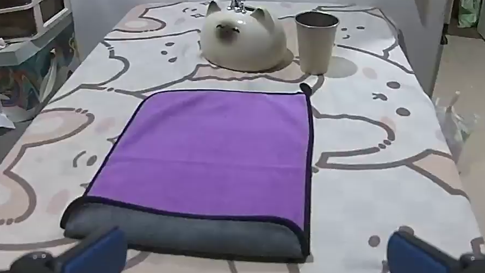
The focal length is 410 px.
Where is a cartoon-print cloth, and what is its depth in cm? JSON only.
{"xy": [383, 166], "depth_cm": 55.4}
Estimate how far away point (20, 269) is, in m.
0.075
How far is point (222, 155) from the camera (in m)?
0.572
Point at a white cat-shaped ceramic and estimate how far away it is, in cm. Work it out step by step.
Location: (244, 41)
Opposite edges: (201, 32), (286, 44)
Apparent size = √((286 - 201)² + (44 - 32)²) = 86 px
Physical size ≈ 16.9 cm
Depth = focal length · physical size / apparent size = 410 · 16.9 / 86 = 80.6 cm
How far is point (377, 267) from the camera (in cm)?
42.2
